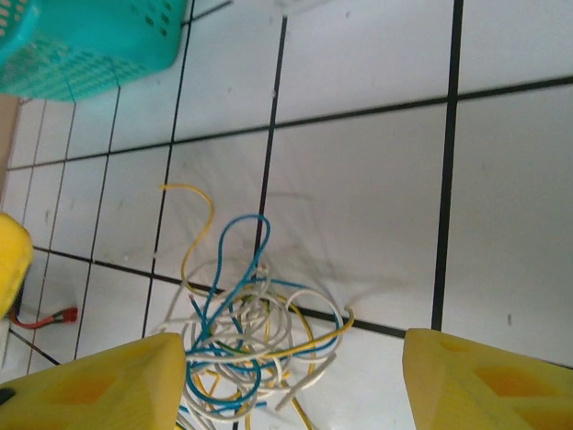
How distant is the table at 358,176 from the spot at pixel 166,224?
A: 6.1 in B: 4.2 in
A
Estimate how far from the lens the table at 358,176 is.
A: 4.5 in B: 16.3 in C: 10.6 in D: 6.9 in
D
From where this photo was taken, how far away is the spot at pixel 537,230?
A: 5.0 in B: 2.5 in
A
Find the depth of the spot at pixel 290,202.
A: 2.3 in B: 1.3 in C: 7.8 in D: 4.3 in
C
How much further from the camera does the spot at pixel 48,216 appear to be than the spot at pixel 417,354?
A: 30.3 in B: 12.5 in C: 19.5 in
B
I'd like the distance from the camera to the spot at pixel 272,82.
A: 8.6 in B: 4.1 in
A
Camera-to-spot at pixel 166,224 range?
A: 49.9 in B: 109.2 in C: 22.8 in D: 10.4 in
D
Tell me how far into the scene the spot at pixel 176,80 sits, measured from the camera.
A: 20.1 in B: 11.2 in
B
